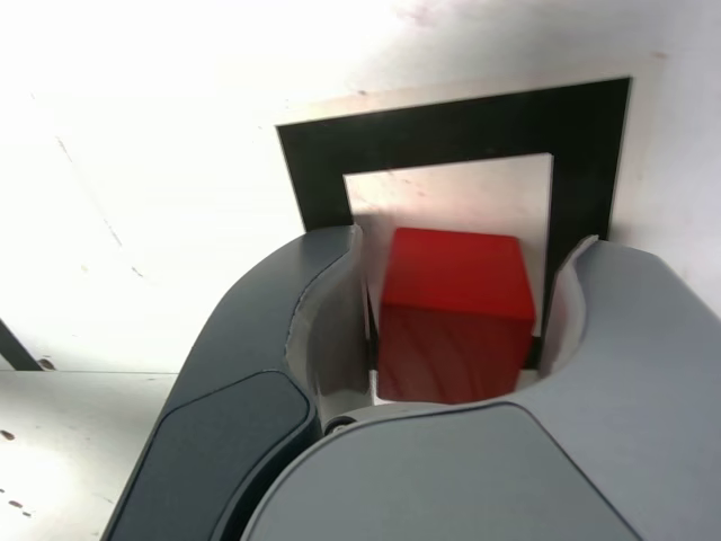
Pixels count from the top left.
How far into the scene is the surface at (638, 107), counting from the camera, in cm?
11.4 cm
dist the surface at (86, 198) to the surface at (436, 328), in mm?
137 mm
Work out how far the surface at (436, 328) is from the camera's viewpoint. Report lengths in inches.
4.6 in
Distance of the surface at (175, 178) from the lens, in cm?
15.1 cm
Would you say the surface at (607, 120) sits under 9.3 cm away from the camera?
No
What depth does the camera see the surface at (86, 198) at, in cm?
16.3 cm
